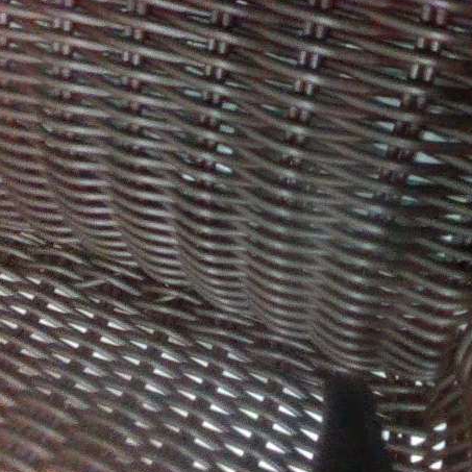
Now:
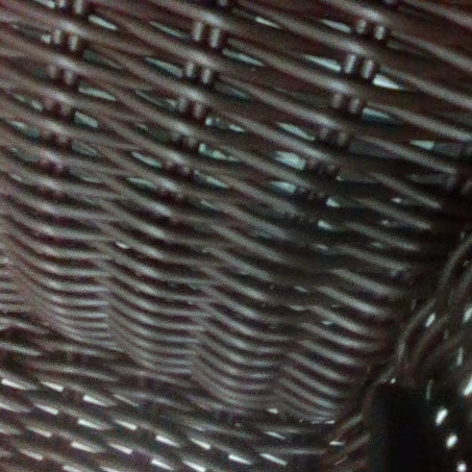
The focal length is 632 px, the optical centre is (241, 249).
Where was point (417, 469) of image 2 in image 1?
on the gripper
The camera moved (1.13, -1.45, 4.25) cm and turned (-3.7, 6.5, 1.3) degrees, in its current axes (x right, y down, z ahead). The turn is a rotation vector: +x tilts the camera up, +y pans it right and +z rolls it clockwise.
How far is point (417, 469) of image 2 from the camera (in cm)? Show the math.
In image 1: it moves with the camera, so can't triangulate
Depth by eye ~ 9.1 cm
